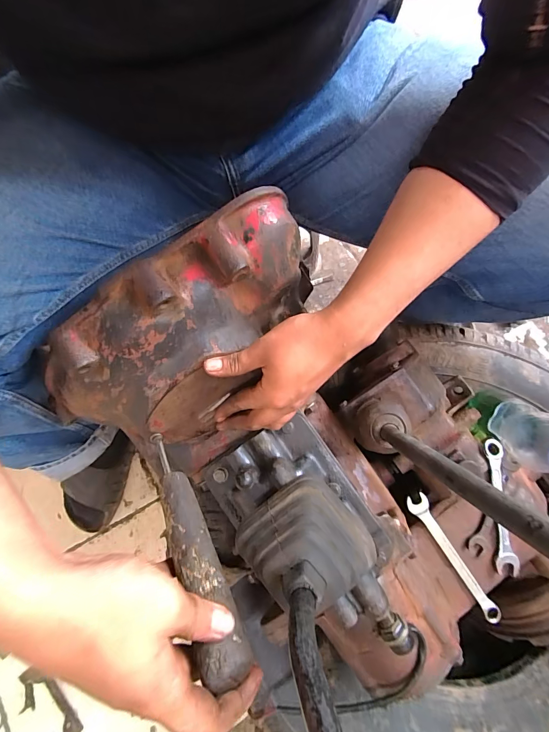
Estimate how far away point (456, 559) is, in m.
0.41
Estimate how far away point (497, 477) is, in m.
0.42
